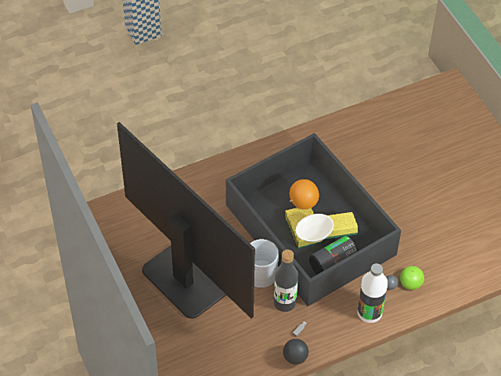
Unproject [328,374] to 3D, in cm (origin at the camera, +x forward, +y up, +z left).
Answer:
(423.8, -60.8, -25.5)

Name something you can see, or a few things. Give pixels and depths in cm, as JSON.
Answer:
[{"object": "bowl", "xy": [315, 227], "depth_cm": 351.7}, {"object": "mug", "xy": [264, 262], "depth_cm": 353.5}]

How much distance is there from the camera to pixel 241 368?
3.346 metres

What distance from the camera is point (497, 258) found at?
3557 millimetres

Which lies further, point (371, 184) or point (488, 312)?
point (488, 312)

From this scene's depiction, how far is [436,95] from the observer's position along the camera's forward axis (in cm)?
390.2

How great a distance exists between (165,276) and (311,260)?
39.6cm

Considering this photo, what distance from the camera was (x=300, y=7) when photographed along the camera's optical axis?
17.138 feet

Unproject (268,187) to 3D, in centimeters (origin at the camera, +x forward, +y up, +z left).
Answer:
(368.8, 0.1, -5.0)

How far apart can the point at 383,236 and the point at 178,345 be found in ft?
2.115

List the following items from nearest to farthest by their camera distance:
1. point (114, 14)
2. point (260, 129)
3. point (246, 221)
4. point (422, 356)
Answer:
point (246, 221) → point (422, 356) → point (260, 129) → point (114, 14)

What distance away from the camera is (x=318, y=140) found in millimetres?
3642

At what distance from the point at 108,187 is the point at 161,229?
4.158ft

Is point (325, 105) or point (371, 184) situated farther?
point (325, 105)

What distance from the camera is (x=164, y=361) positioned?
11.009 ft

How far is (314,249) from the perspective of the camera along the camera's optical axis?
11.692ft

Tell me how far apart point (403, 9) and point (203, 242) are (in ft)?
7.417

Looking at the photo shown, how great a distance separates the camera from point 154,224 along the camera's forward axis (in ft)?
11.378
